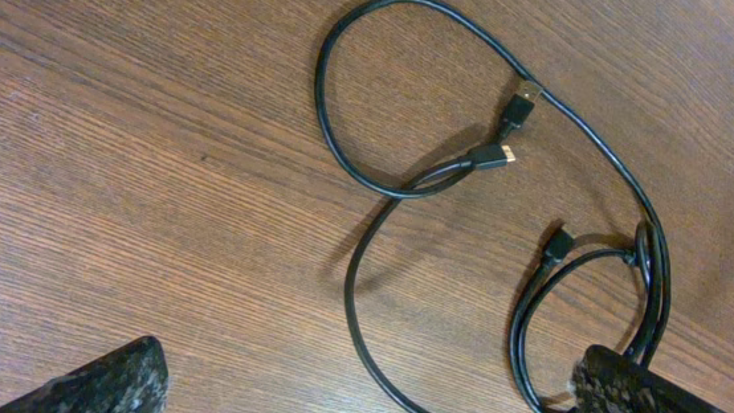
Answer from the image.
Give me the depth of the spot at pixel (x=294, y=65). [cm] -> 24.2
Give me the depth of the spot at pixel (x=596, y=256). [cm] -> 31.4
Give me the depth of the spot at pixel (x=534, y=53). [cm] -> 29.3
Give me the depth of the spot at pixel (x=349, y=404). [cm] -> 26.1
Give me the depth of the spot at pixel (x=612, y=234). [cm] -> 32.2
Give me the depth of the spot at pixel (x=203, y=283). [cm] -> 23.2
